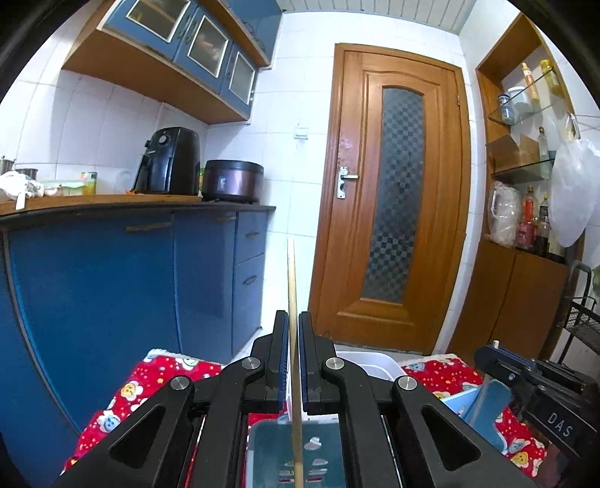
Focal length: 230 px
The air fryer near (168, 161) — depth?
The depth is 69.1 centimeters.
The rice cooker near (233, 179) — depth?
The depth is 101.5 centimeters.
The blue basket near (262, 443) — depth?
The depth is 9.4 centimeters.
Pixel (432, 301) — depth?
The depth is 118.5 centimeters.
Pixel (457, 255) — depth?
The depth is 110.6 centimeters.
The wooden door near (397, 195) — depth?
The depth is 114.8 centimeters.
